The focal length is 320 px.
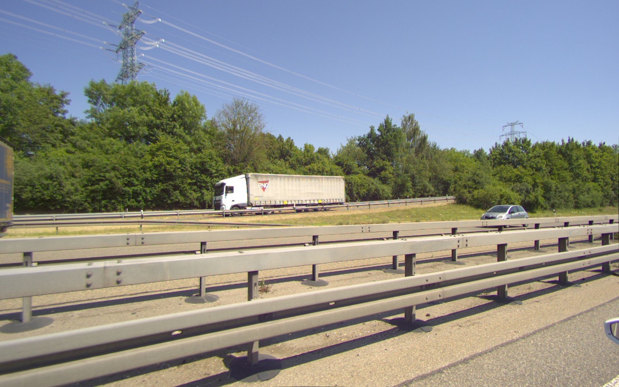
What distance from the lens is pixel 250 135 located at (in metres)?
43.1

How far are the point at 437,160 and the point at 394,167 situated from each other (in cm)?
1570

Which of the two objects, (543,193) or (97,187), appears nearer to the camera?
(97,187)

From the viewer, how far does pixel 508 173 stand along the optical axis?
172 ft

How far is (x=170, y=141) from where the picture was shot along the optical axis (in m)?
36.8

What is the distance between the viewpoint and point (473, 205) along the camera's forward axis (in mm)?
46456

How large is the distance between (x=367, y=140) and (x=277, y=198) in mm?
35726

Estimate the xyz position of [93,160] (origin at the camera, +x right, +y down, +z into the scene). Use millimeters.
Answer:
(-21752, -3369, 31623)

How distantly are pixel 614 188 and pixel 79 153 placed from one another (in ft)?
323

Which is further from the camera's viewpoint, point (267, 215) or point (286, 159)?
point (286, 159)

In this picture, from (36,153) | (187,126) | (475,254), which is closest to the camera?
(475,254)

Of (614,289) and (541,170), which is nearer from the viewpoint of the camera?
(614,289)

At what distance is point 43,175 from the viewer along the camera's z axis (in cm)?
1163

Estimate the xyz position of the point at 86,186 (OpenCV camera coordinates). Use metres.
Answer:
(-21.41, -0.88, 30.17)

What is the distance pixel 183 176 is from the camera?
37.5 metres

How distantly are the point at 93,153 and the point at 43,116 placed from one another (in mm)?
6305

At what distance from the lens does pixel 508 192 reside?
46.0 metres

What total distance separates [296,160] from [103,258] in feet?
133

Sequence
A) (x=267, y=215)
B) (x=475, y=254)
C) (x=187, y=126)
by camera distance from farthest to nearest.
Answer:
(x=187, y=126) → (x=267, y=215) → (x=475, y=254)

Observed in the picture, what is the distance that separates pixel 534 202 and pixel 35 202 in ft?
192

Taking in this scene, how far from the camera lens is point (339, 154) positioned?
6006 cm

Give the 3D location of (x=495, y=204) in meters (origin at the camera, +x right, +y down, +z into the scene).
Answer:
(27.13, 1.30, 47.01)

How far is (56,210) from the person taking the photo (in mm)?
13426
